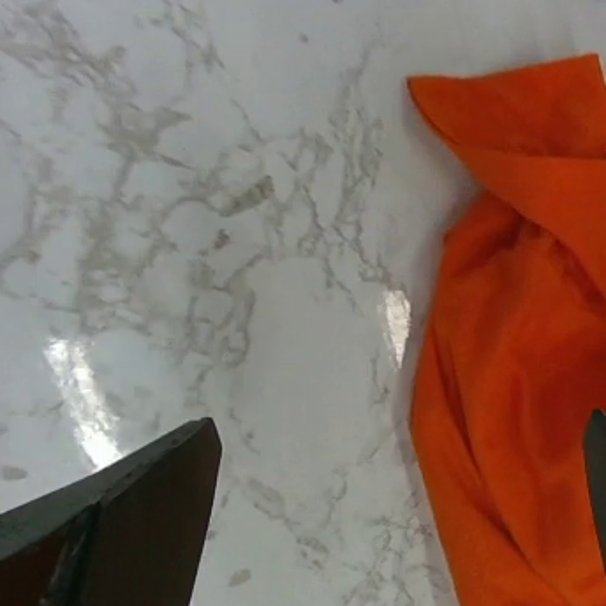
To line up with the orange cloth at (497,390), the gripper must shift right.
